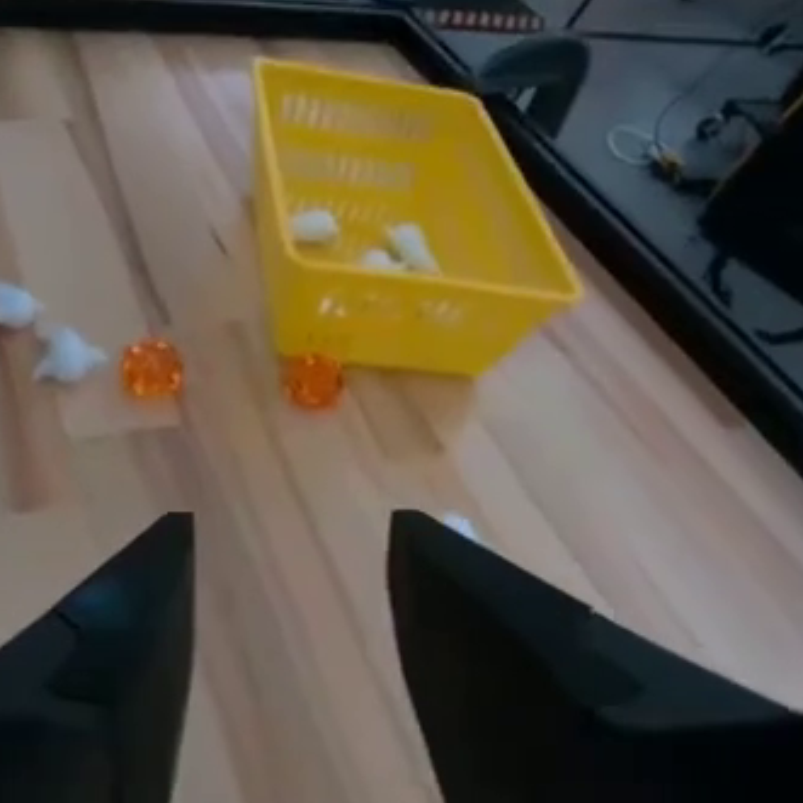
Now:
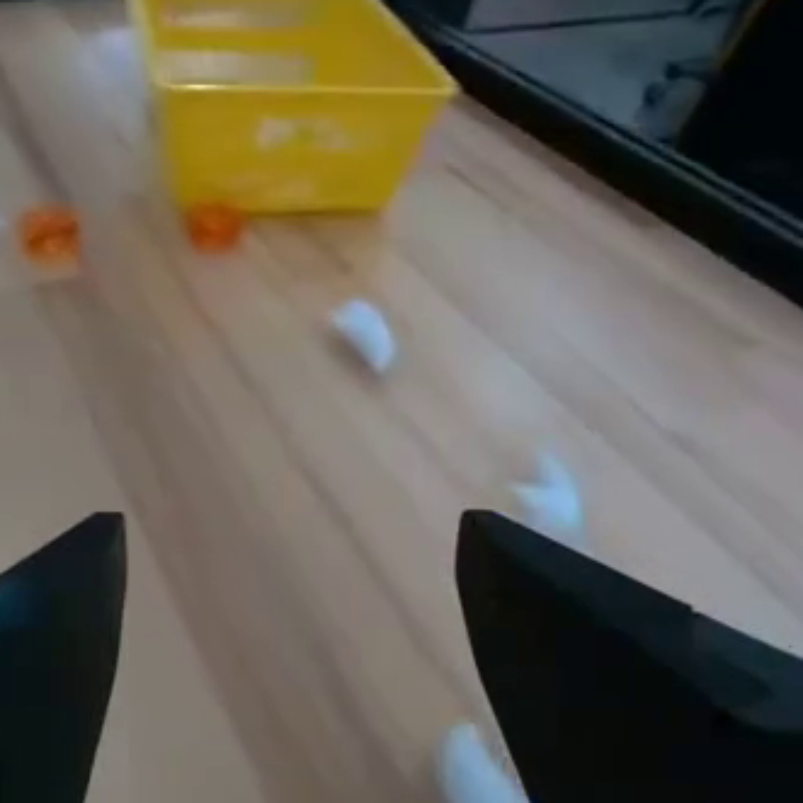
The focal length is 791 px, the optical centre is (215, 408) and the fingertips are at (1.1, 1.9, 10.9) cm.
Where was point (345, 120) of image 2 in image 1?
[461, 306]
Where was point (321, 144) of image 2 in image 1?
[432, 321]
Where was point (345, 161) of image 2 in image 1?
[452, 337]
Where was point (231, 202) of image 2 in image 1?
[330, 354]
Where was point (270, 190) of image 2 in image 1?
[372, 350]
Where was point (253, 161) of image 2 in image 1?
[361, 326]
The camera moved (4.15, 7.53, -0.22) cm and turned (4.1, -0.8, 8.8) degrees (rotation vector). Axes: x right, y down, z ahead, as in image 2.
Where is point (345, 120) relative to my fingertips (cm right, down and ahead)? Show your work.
Match in image 1: (461, 306)
Lens distortion: small
Without the rotation = (461, 306) rotated by (-4.1, 0.8, -8.8) degrees = (457, 326)
Disparity in y = 326 - 120 = 206 px
Pixels from centre = 326 - 408 = -82 px
Depth = (focal length · move down - pixels from centre · move ahead) / disparity = (791 · 7.53 - (-82) · (-0.22)) / 206 = (5956.23 - 18.04) / 206 = 5938.19 / 206 = 28.8 cm
Right of the camera = (x - centre x) · depth / focal length = (345 - 215) · 28.8 / 791 = 4.7 cm
Down from the camera = (y - centre y) · depth / focal length = (120 - 408) · 28.8 / 791 = -10.5 cm
From the fingertips = (right, down, depth) - fingertips = (4.7, -10.5, 28.8) - (1.1, 1.9, 10.9) = (3.6, -12.4, 17.9) cm
Between the fingers? no
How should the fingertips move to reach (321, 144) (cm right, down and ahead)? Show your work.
Match in image 1: (432, 321)
Lens distortion: small
Without the rotation = (432, 321) rotated by (-4.1, 0.8, -8.8) degrees = (431, 345)
Disparity in y = 345 - 144 = 201 px
Pixels from centre = 345 - 408 = -63 px
Depth = (focal length · move down - pixels from centre · move ahead) / disparity = (791 · 7.53 - (-63) · (-0.22)) / 201 = (5956.23 - 13.86) / 201 = 5942.37 / 201 = 29.6 cm
Right of the camera = (x - centre x) · depth / focal length = (321 - 215) · 29.6 / 791 = 4.0 cm
Down from the camera = (y - centre y) · depth / focal length = (144 - 408) · 29.6 / 791 = -9.9 cm
From the fingertips = (right, down, depth) - fingertips = (4.0, -9.9, 29.6) - (1.1, 1.9, 10.9) = (2.9, -11.8, 18.7) cm
Between the fingers? no
